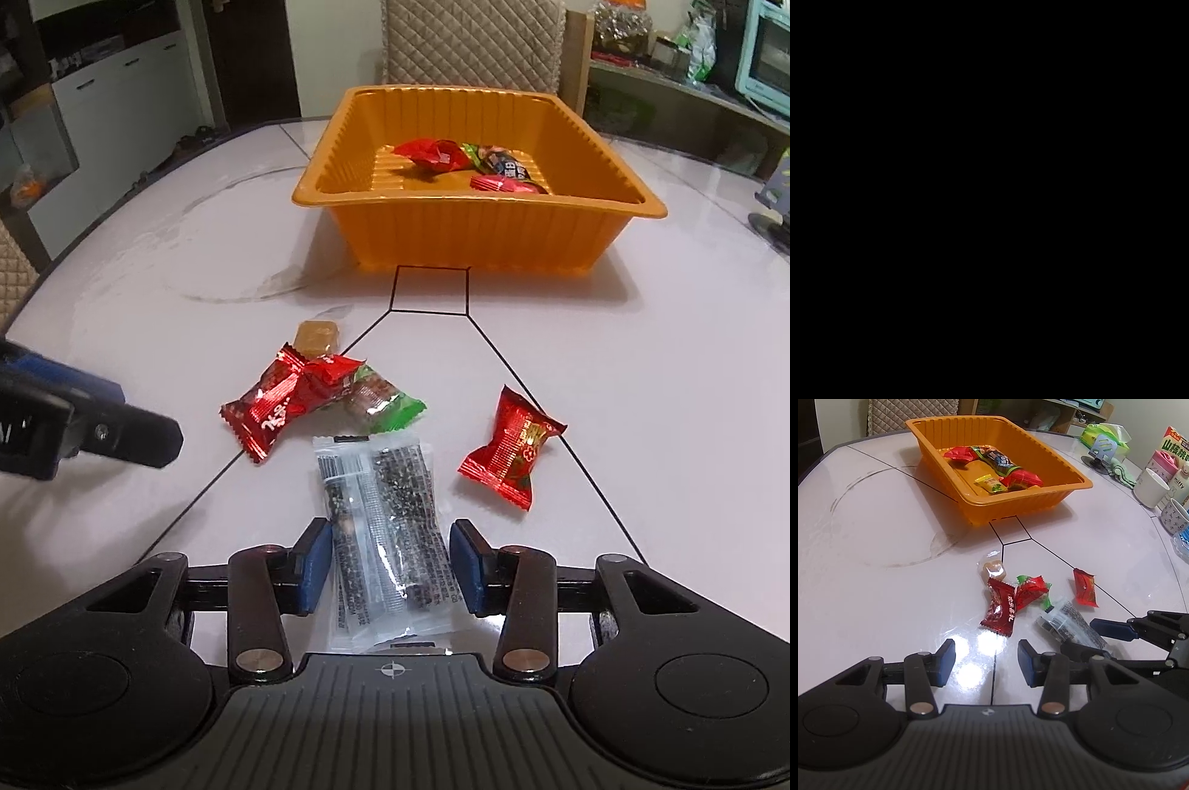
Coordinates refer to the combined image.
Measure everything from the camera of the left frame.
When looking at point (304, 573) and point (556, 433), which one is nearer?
point (304, 573)

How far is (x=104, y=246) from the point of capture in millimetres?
357

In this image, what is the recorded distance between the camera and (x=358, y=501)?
0.14 metres

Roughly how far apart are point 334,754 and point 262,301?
27.2 centimetres

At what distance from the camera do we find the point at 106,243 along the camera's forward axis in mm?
358

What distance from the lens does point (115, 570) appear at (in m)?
0.17

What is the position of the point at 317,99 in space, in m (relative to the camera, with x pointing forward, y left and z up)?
(1.201, 0.239, 0.939)

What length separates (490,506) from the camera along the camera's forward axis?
0.19 meters

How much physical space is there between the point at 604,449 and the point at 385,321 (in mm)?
139

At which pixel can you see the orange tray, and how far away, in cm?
(370, 207), 23.7 cm

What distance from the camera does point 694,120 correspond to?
0.98 metres

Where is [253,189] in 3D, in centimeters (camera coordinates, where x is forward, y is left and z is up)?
(38.8, 13.4, 19.8)

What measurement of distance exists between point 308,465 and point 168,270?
8.59 inches

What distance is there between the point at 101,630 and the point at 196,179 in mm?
492

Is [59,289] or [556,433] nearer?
[556,433]

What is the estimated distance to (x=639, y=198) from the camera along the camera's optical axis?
23.1 cm

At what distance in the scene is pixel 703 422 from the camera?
0.21m

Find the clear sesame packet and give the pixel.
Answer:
(385, 536)

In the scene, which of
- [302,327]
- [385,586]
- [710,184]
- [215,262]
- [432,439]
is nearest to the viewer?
[385,586]
